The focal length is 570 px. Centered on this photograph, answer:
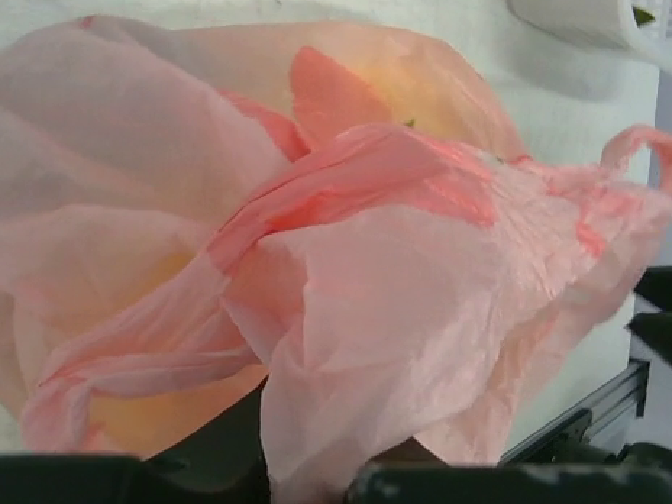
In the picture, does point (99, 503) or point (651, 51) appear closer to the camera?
point (99, 503)

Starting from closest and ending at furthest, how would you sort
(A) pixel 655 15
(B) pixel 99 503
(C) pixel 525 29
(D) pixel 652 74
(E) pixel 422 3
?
(B) pixel 99 503, (E) pixel 422 3, (C) pixel 525 29, (A) pixel 655 15, (D) pixel 652 74

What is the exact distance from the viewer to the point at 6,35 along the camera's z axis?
22.3 centimetres

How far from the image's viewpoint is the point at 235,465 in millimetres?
72

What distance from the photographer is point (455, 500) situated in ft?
0.10

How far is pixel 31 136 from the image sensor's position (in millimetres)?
205

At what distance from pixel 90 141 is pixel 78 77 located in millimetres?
25

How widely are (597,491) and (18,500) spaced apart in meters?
0.03

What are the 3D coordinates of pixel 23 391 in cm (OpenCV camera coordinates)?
(-12.5, 5.6, 22.3)

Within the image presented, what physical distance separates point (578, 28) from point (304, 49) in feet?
0.85

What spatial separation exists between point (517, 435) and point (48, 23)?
1.785ft

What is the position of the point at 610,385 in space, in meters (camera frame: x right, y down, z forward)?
(0.377, 0.184, 0.764)

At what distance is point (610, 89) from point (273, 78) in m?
0.48

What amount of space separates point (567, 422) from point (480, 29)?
46.5 cm

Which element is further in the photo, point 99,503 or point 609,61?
point 609,61

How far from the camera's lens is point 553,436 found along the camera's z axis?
63.7cm

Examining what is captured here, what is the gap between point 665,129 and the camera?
2.615ft

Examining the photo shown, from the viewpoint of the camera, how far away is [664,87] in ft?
2.60

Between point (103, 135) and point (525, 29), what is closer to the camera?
point (103, 135)

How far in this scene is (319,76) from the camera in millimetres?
287

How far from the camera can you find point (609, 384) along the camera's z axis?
76.2 centimetres

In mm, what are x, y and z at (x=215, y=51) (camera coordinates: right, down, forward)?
(-57, -94, 275)

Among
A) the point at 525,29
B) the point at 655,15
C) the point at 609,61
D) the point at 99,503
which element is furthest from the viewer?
the point at 609,61
